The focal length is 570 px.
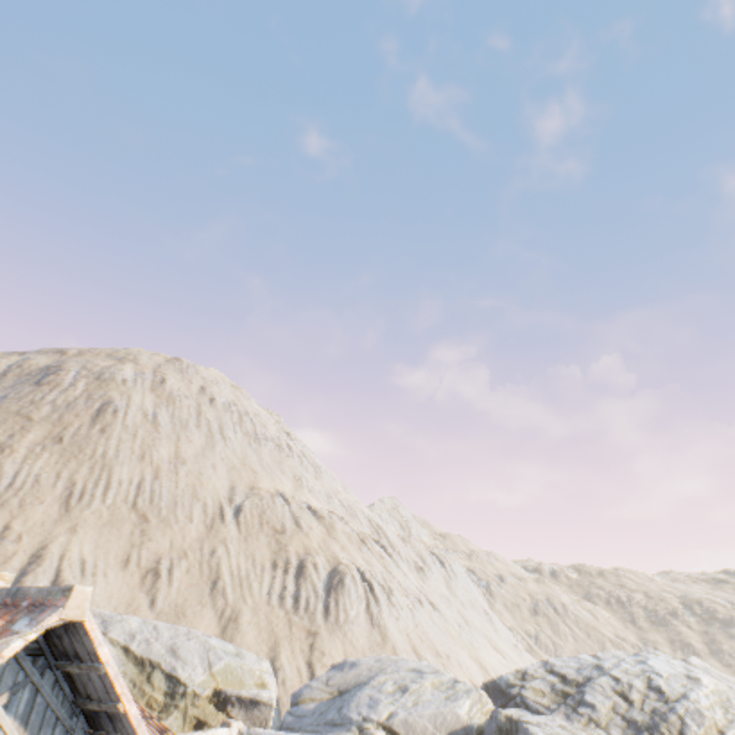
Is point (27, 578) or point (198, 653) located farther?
point (27, 578)

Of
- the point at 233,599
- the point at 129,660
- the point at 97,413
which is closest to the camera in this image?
the point at 129,660

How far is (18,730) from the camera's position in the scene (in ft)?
22.1

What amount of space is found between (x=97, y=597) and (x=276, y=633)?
44.9 ft

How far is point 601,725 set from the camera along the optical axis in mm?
24409

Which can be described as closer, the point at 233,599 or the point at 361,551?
the point at 233,599

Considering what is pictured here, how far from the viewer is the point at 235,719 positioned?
2602 cm

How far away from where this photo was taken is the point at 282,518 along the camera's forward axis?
66771mm

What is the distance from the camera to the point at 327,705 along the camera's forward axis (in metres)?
27.9

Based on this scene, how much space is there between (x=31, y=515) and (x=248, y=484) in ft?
78.9

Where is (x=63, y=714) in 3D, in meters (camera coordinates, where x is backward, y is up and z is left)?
(-7.10, -3.86, 3.29)

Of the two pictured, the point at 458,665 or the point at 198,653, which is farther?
the point at 458,665

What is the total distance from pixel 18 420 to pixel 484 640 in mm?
61525

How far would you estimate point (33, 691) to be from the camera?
6.90 metres

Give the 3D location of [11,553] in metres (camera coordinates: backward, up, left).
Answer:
(-49.05, -14.25, 26.74)

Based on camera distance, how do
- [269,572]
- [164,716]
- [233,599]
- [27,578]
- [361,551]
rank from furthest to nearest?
[361,551]
[269,572]
[233,599]
[27,578]
[164,716]

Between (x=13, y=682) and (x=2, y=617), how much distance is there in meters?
0.80

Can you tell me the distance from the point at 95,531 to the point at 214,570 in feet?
35.6

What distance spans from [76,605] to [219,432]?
259 ft

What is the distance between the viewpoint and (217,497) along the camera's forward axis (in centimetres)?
6754

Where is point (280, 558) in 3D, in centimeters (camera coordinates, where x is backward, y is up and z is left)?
(-5905, -1882, 794)

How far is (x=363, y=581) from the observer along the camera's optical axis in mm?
58057

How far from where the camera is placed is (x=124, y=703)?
22.3 feet
